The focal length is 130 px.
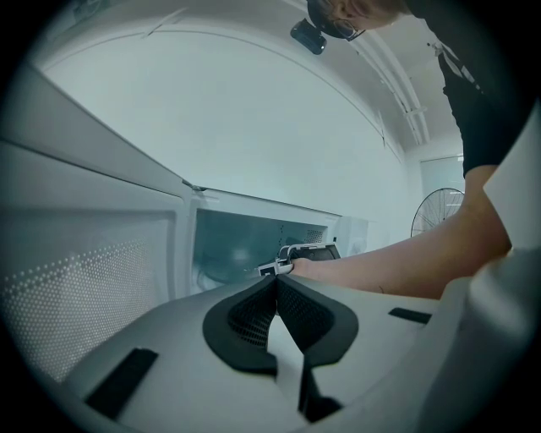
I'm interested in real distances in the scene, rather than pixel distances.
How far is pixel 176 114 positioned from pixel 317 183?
73.1 centimetres

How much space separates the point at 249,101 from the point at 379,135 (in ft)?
4.992

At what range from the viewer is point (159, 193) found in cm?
8.6

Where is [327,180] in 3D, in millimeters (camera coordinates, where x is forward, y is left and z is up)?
(674, -312, 200)

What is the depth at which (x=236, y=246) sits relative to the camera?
1.471ft

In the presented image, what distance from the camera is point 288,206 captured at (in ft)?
0.783

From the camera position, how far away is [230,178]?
46.8 centimetres

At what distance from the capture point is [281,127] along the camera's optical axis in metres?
0.557

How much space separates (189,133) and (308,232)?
22.22 inches

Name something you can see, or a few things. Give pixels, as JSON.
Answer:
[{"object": "forearm", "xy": [397, 266]}]

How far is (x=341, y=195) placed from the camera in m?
0.722

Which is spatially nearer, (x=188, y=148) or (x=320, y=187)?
(x=188, y=148)

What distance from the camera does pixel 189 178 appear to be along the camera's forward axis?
1.330 ft

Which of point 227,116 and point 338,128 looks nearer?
point 227,116

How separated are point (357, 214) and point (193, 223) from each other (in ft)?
3.123

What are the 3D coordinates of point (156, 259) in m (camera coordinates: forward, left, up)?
(0.102, 0.119, -0.045)

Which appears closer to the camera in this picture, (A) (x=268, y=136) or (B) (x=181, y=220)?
(B) (x=181, y=220)

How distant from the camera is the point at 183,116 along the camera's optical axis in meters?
0.380
